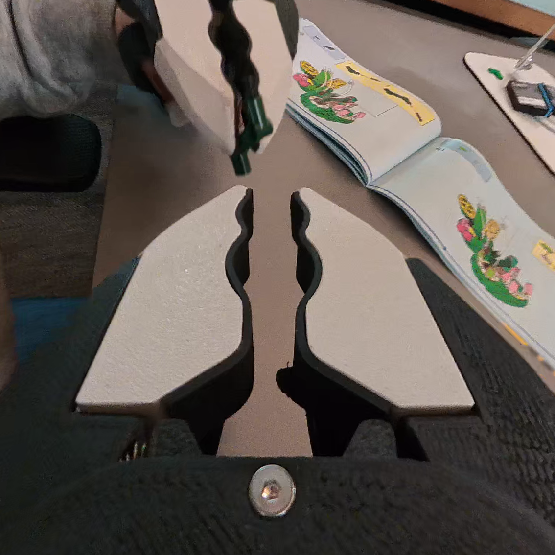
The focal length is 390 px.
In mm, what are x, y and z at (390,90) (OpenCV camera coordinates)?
(109, -183, 357)

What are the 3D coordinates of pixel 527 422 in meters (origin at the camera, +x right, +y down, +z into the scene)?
(0.039, 0.021, 0.066)

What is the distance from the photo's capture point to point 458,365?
7.4 centimetres

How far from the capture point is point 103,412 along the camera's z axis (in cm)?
6.7

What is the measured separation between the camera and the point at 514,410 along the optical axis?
6.7 centimetres

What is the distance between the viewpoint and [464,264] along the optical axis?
29.7 centimetres

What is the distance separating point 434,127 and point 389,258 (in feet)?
1.021

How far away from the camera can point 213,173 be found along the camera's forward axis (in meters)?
0.262

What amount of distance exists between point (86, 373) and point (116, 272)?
0.027 metres

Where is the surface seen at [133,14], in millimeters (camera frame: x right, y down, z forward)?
(-63, -116, 155)

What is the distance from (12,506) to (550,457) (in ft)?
0.244

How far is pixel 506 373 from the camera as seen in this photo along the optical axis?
7.2 cm

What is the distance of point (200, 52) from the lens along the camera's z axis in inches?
6.06

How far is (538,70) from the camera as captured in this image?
52.3 cm

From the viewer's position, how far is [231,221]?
106 mm
